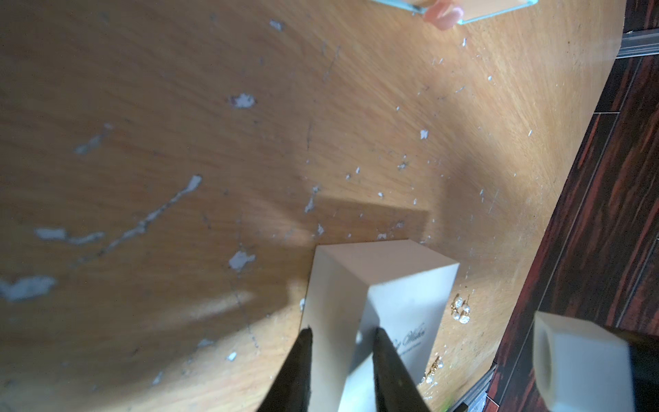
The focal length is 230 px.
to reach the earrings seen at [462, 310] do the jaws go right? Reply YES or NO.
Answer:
YES.
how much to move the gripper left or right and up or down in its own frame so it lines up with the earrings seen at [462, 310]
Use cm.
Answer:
Shift 15.7 cm to the right and 14.7 cm down.
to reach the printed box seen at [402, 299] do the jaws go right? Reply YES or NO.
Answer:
YES.
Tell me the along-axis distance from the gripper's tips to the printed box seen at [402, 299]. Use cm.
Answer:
0.9 cm in the pointing direction.
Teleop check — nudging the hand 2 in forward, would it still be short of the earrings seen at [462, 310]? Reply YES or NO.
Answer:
YES.
